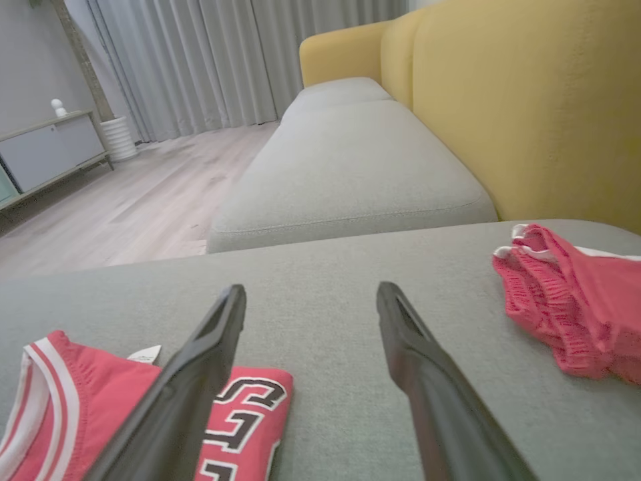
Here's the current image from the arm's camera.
How far into the scene is pixel [69, 236], counting from the camera?

About 1.65 m.

Pixel [331, 316] is how far from the camera?

About 0.31 m.

what depth is pixel [296, 67] at

About 3.38 m.

Depth-wise, pixel [51, 215] or pixel [274, 46]: which comes first?

Pixel [51, 215].

Tell me how far into the scene pixel [155, 348] sits, measured from the camera.

About 0.30 m.

Please tell me the depth of pixel [639, 204] as seen from the camera.

About 0.49 m.

